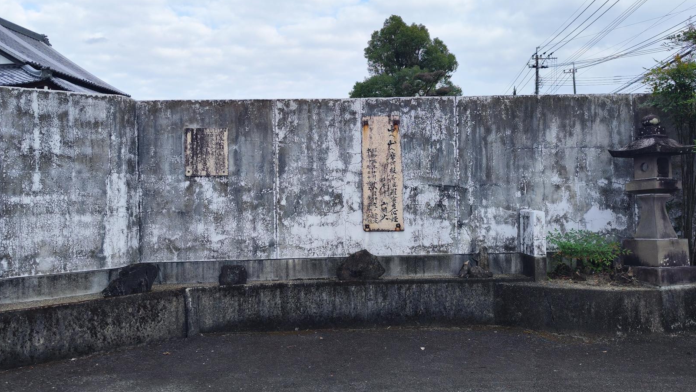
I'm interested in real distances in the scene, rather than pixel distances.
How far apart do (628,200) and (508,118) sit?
2.07 metres

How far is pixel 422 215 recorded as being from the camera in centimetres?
736

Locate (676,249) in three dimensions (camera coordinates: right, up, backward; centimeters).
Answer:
(423, -69, -668)

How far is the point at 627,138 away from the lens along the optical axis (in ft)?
24.3

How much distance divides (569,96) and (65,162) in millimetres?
6852

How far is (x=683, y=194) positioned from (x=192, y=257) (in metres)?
6.95

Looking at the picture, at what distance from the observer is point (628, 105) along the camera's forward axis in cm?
742

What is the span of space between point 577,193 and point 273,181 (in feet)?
14.2

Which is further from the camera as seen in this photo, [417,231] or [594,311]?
[417,231]

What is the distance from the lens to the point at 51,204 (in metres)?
6.45

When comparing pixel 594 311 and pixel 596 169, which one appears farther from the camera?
pixel 596 169

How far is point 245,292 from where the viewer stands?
672cm

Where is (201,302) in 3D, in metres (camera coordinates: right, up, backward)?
(-1.85, -1.34, -6.64)

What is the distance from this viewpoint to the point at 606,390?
183 inches

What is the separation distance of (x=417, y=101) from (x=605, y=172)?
2878mm

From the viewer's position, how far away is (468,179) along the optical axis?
7379 mm

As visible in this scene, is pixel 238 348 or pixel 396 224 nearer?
pixel 238 348

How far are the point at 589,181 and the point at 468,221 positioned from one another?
72.3 inches

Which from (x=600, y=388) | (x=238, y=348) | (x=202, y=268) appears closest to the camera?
(x=600, y=388)

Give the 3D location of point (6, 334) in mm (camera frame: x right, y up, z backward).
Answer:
(-3534, -1431, -5472)

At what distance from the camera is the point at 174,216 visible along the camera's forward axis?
7237mm

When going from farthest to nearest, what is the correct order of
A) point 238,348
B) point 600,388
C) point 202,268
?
point 202,268
point 238,348
point 600,388

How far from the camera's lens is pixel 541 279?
6848 millimetres
